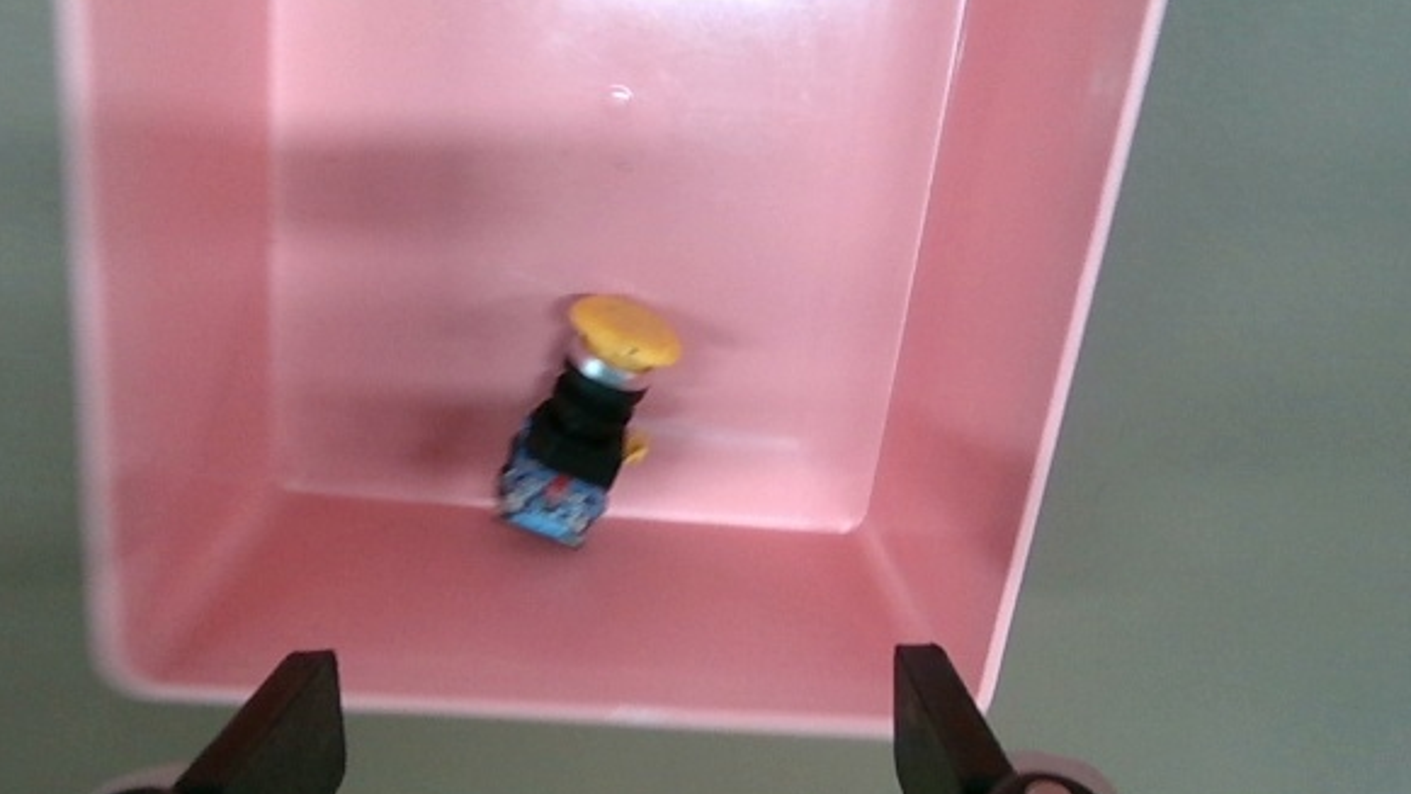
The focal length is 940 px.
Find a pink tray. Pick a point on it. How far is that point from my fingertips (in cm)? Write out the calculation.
Where the fingertips would meet: pixel (619, 666), depth ≈ 16.4 cm
Pink tray: pixel (457, 35), depth ≈ 29.7 cm
Forward = object depth - fingertip depth = 29.7 - 16.4 = 13.3 cm
Right of the fingertips ≈ -6.0 cm
Down from the fingertips ≈ -15.2 cm
Distance = sqrt(forward^2 + right^2 + down^2) = sqrt(13.3^2 + (-6.0)^2 + (-15.2)^2) = 21.1 cm
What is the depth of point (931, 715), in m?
0.126
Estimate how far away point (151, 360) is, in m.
0.263
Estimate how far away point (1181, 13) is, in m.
0.310
